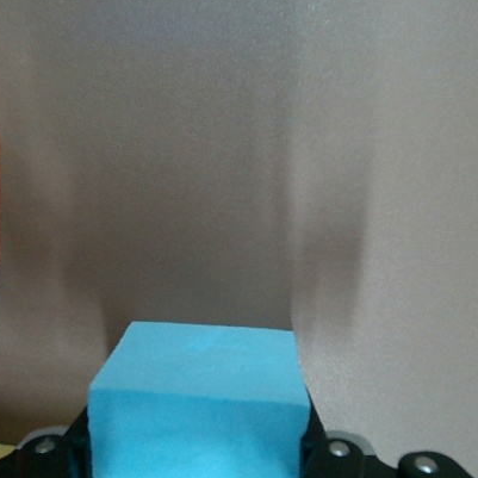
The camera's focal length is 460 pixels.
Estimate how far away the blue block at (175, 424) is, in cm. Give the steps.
Physical size ≈ 5.6 cm
Edge pixels: (89, 424), (305, 424)
Size in pixels = 305 - 89 = 216 px
Distance from the camera = focal length * physical size / size in pixels = 460 * 5.6 / 216 = 11.9 cm
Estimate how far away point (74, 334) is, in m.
0.176
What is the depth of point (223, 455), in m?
0.120
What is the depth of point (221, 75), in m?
0.158
